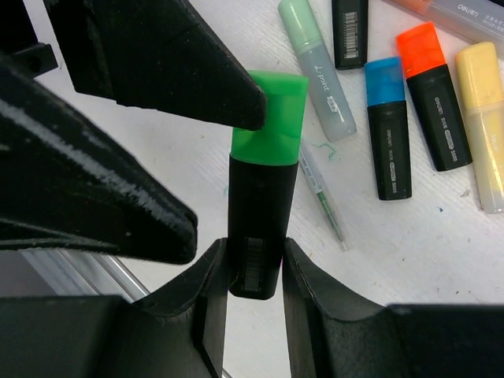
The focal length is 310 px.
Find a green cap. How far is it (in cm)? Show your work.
Location: (270, 146)
Endpoints: (262, 165), (275, 73)
Size in the image = √((275 - 262)² + (165 - 73)²) = 93 px
True size ≈ 3.3 cm
Distance = focal length · true size / size in the image = 310 · 3.3 / 93 = 11.0 cm
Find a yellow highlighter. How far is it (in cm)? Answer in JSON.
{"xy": [476, 62], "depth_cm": 20.6}
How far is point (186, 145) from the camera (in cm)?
29.3
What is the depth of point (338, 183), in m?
0.26
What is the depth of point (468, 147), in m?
0.22
